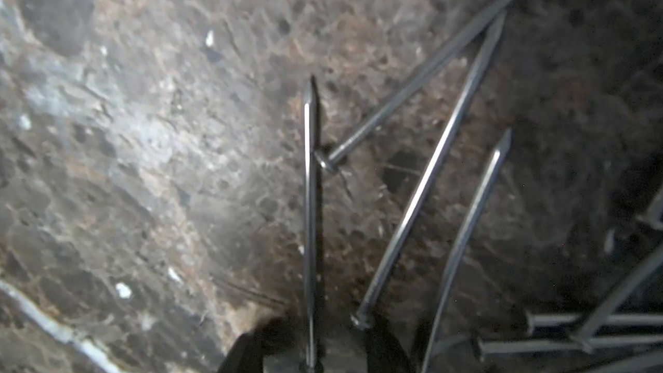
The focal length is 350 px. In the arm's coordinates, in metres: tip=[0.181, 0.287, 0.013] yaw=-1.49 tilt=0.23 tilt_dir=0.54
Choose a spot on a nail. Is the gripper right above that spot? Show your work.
Nail: at (477, 70)
Going straight down, the gripper lands at: (313, 341)
Offset right in the image ≈ 0.035 m
Offset up in the image ≈ 0.069 m
Image right, in the arm's axes = (cos(yaw), sin(yaw)) = (cos(-1.49), sin(-1.49)) = (0.081, -0.997)
Image up, in the arm's axes = (-sin(yaw), cos(yaw)) = (0.997, 0.081)
Move = offset right × image right + offset up × image up = 0.035 × (0.081, -0.997) + 0.069 × (0.997, 0.081) = (0.072, -0.029) m
Target = tip + move = (0.181, 0.287) + (0.072, -0.029) = (0.253, 0.258) m
Distance to move = √(0.072² + (-0.029)²) = 0.078 m
Lined up (within 0.02 m)? 0.078 ≥ 0.02, so no
